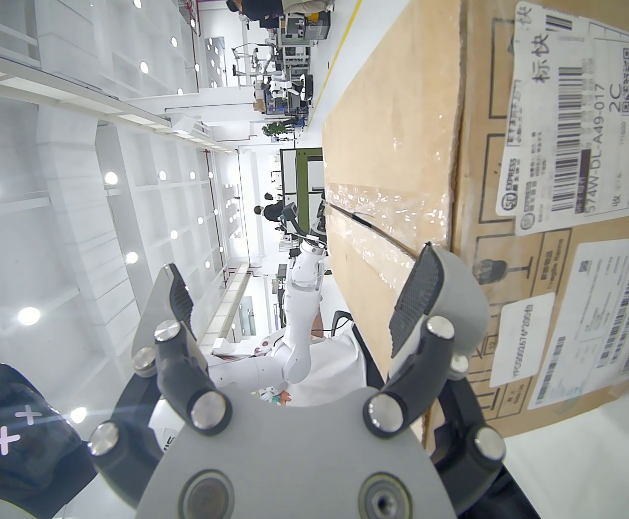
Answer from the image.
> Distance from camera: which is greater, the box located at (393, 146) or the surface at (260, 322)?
Farther: the surface at (260, 322)
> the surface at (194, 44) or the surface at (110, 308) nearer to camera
The surface at (110, 308), by the look of it.
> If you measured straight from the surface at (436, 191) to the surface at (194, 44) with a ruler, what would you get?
8.24 m
